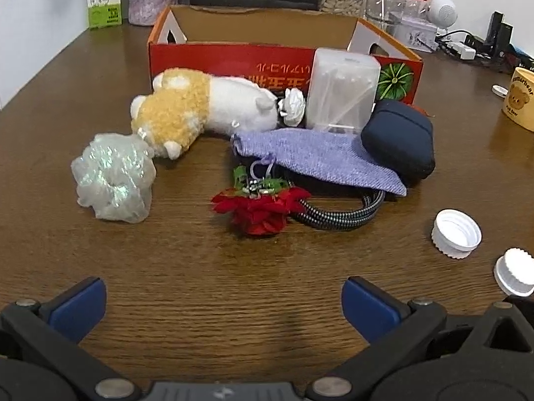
Vertical direction only, in the image: which way is the navy case at column 399, row 144 from the red cardboard box at column 277, row 65, up or down? down
Which way along the image's horizontal axis does the navy case at column 399, row 144 need to go to meet the iridescent scrunchie at column 113, row 184? Reply with left or right. left
In the picture, is the purple pouch at column 317, row 159 further left or further right than the plush toy at column 198, row 110? right
The iridescent scrunchie at column 113, row 184 wider than 2 centimetres? (Y/N) Y
Moving the red cardboard box at column 277, row 65 so it sits at the iridescent scrunchie at column 113, row 184: farther from the camera, or closer to the camera? closer
Which way, left or right, should the iridescent scrunchie at column 113, row 184 be dragged across the image to reach the red cardboard box at column 277, row 65? right
In the frame, which way do you look from the iridescent scrunchie at column 113, row 184 to find the plush toy at column 198, row 110: down or up? up
As the frame is displayed, does the red cardboard box at column 277, row 65 sit down or up from the purple pouch at column 317, row 159? up
